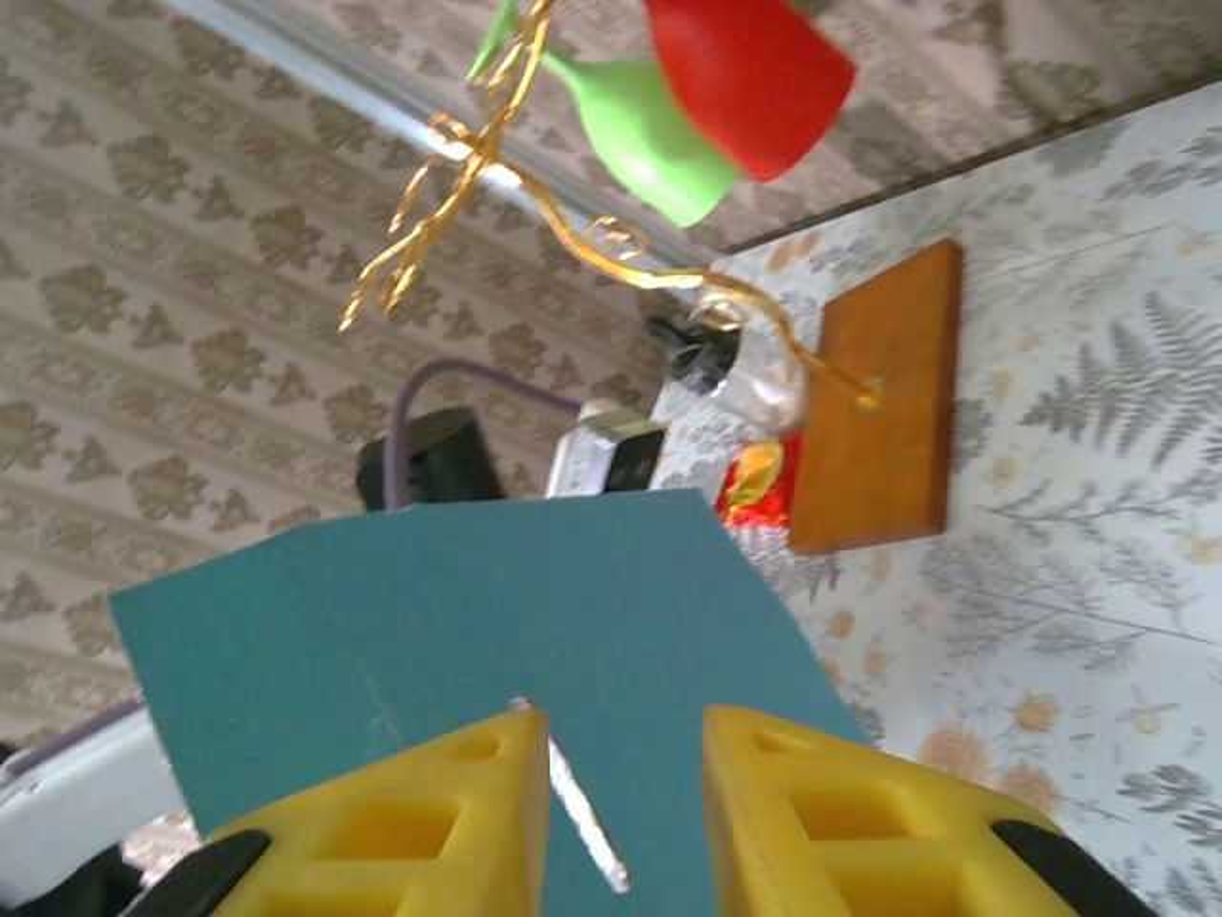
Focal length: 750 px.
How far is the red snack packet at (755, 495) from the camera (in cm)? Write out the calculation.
True size ≈ 6.8 cm
Opposite edges: (751, 525), (763, 441)
Size in pixels = √((763 - 751)² + (525 - 441)²) = 85 px
Depth = focal length · true size / size in pixels = 750 · 6.8 / 85 = 60.0 cm
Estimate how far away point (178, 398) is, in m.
0.741
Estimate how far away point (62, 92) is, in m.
0.689
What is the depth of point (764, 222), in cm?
77.7
